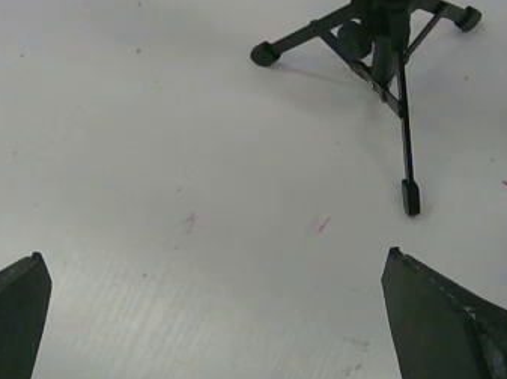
Please estimate how far the small tripod stand near (373,27) lies ahead of the gripper tips along its pointing axis. Measure in centimeters. Digits only.

19.6

Should the TCP slide left or right to align with the small tripod stand near (373,27)?

right

